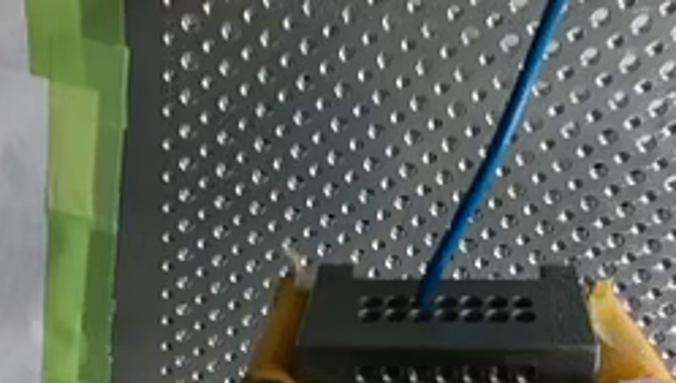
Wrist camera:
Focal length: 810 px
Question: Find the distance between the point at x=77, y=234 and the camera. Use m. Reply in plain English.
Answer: The camera is 0.50m from the point at x=77, y=234.

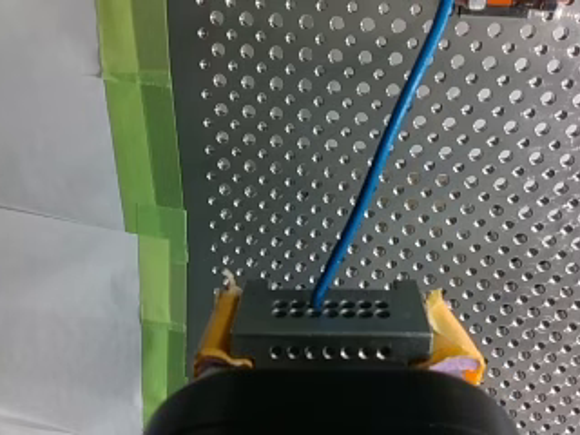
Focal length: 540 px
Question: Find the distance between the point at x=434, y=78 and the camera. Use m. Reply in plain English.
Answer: The camera is 0.36m from the point at x=434, y=78.

